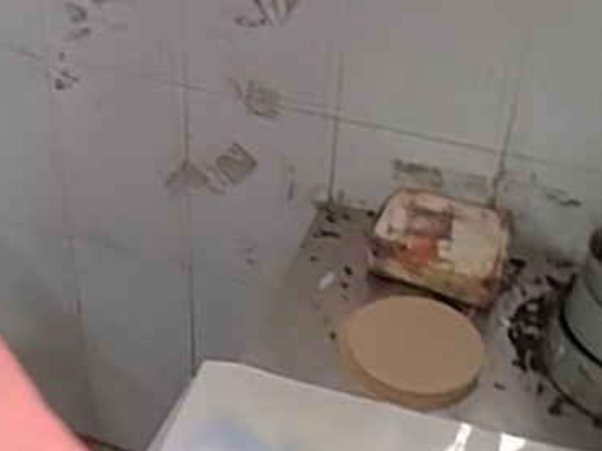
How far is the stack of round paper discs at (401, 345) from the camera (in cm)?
92.4
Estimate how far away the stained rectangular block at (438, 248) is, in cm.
103.1
